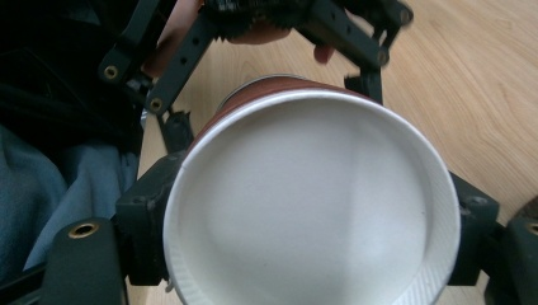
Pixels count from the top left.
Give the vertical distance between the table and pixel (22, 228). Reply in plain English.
Relative to the table, the height of pixel (22, 228) is 0.054 meters.
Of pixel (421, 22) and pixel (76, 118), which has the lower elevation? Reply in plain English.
Of pixel (421, 22) and pixel (76, 118), pixel (421, 22) is lower.
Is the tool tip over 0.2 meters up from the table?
no
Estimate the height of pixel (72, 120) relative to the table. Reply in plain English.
Pixel (72, 120) is 0.038 meters above the table.
